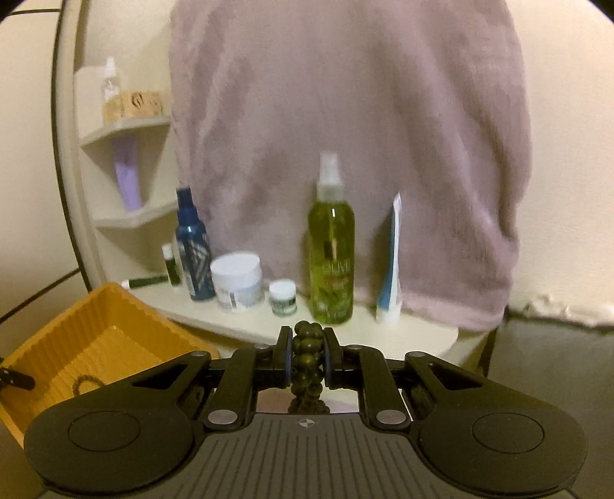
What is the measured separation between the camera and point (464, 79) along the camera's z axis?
0.207 m

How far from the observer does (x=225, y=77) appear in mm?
289

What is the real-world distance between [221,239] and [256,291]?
3.56 inches

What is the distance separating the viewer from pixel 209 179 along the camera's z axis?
355 mm

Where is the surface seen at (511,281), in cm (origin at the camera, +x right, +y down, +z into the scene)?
(23.9, 2.1, 27.2)

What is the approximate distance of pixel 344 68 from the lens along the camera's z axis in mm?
244

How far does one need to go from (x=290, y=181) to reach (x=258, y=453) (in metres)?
0.303

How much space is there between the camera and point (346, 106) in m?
0.263

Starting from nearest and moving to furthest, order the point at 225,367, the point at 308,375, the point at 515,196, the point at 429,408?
the point at 429,408 < the point at 225,367 < the point at 308,375 < the point at 515,196

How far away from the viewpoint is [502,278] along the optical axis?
0.893ft

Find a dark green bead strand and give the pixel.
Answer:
(306,355)

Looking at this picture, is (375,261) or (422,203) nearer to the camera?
(422,203)

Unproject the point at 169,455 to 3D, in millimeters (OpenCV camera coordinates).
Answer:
(-26, 36, 40)

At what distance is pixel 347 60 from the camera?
239 mm

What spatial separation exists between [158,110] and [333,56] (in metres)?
0.256

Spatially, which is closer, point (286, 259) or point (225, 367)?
point (225, 367)

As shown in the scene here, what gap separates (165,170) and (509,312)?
530 mm

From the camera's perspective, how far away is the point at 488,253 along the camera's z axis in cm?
26.8
